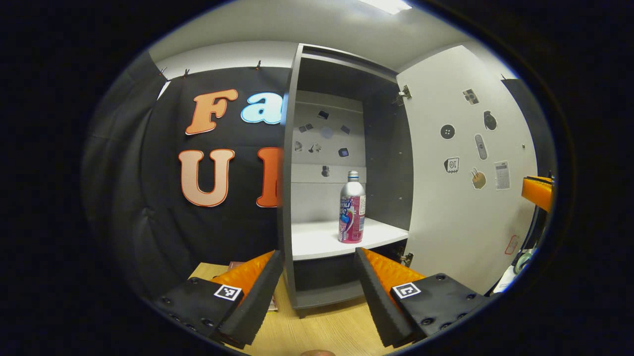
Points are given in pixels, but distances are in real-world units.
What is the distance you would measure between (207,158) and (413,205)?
0.828 meters

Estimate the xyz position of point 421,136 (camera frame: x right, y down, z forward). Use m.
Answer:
(0.287, -0.136, 0.345)

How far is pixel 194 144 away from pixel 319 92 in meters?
0.644

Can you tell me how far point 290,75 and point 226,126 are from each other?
512 millimetres

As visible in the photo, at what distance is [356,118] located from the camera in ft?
2.117

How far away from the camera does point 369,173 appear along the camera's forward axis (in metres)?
0.619

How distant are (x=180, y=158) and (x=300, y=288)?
80.2cm

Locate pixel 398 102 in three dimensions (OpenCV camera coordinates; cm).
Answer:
(27.6, -29.3, 41.0)

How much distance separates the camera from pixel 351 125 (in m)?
0.636

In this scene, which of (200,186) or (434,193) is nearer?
(434,193)

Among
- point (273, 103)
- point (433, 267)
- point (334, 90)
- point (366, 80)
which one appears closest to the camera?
point (433, 267)

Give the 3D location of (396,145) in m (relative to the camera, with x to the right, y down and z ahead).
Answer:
(0.265, -0.131, 0.462)

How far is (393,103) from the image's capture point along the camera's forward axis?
44.4 centimetres

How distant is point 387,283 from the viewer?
76mm

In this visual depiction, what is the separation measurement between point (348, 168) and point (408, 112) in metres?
0.335

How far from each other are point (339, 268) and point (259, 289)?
52.2 cm

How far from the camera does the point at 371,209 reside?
59.5 cm

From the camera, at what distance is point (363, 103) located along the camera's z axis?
25.12 inches

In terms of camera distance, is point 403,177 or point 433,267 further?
point 403,177

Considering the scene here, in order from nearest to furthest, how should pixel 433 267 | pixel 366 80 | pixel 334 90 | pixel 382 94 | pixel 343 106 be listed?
1. pixel 433 267
2. pixel 366 80
3. pixel 382 94
4. pixel 334 90
5. pixel 343 106

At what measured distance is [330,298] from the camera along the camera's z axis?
1.055 ft

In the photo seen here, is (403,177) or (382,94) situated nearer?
(403,177)

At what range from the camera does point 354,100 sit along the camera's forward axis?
642 mm
